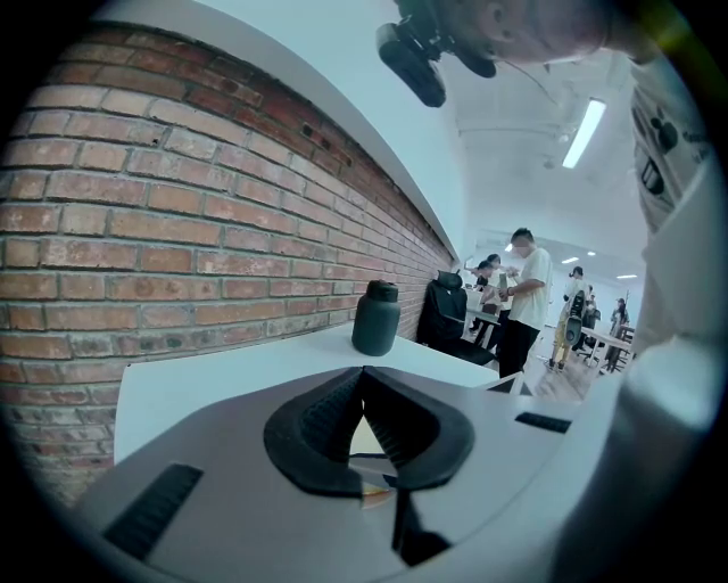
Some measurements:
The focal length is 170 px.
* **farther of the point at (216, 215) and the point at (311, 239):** the point at (311, 239)
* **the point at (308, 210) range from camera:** 460 mm
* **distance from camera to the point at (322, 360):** 428 mm
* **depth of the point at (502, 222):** 2564 mm
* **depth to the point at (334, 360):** 437 mm
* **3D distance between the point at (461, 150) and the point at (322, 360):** 2595 mm
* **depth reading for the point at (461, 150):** 1610 mm
